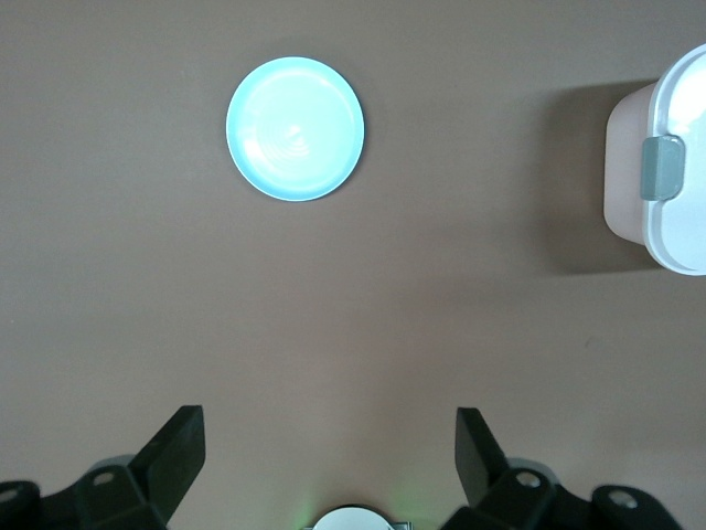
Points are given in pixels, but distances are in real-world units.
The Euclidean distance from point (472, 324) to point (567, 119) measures 12.3 in.
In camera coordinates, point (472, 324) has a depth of 25.2 in.
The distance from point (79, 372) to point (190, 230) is 11.8 in.
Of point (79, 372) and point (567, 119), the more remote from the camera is point (79, 372).
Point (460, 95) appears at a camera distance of 22.6 in.
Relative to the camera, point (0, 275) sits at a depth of 25.2 in.
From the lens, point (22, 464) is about 27.9 in away.
